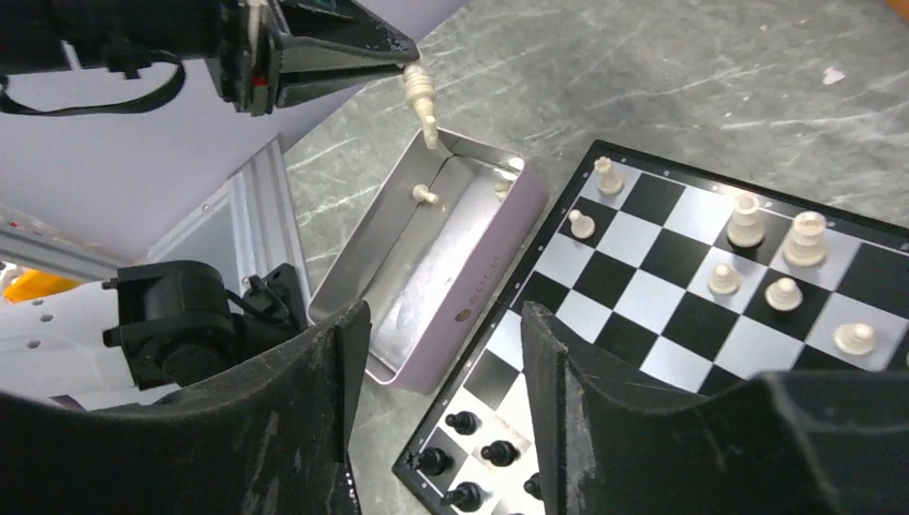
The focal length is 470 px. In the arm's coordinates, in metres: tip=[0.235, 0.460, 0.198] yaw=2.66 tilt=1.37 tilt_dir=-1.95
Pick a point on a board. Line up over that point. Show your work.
Board: at (620, 279)
Where the gripper would land: (590, 403)
Error right in the image: about 0.032 m
Error up in the image: about 0.072 m
Image right, in the arm's axes = (cos(yaw), sin(yaw)) = (cos(2.66), sin(2.66)) = (-0.886, 0.463)
Image up, in the arm's axes = (-sin(yaw), cos(yaw)) = (-0.463, -0.886)
Move = error right * image right + error up * image up = 0.032 * (-0.886, 0.463) + 0.072 * (-0.463, -0.886) = (-0.062, -0.049) m
Goal = tip + move = (0.235, 0.460) + (-0.062, -0.049) = (0.173, 0.411) m
Length of the move = sqrt((-0.062)^2 + (-0.049)^2) = 0.079 m
Lined up before moving (within 0.02 m)? 0.079 >= 0.02, so no
